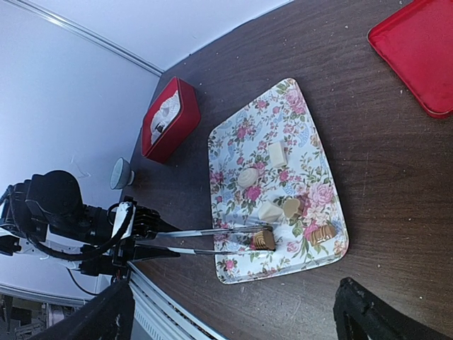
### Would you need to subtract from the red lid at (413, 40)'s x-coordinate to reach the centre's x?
Yes.

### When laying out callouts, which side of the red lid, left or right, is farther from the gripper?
Right.

